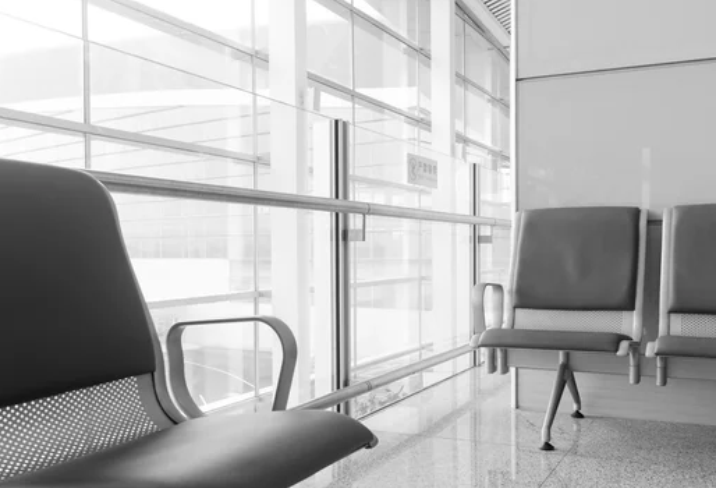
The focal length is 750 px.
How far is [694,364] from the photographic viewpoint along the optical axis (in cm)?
274

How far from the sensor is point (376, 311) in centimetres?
449

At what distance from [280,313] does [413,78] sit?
7.33 m

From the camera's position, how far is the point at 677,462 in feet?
9.14

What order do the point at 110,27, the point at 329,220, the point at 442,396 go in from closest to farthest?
1. the point at 329,220
2. the point at 442,396
3. the point at 110,27

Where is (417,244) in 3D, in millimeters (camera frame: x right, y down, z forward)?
(401, 5, 5075)

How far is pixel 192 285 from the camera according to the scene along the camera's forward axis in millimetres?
4455

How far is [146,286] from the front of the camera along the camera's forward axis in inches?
116

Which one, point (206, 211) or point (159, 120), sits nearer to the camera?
point (206, 211)

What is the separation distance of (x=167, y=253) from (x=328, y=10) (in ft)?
17.9

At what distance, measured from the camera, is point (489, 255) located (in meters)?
5.53

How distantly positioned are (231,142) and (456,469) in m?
4.06

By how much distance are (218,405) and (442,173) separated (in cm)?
274

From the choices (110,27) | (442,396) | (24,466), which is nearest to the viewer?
(24,466)

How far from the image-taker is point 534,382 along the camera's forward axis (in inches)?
145

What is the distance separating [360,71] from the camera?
9056 mm

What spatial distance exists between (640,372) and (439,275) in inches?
99.0

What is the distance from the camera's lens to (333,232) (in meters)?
3.31

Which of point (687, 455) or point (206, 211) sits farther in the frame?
point (206, 211)

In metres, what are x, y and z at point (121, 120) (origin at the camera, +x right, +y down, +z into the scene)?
(-1.78, -0.93, 5.70)

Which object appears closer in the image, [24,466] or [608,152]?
[24,466]

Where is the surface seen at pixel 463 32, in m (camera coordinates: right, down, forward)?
(1.61, -3.23, 11.52)

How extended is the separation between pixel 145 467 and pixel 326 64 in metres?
7.72
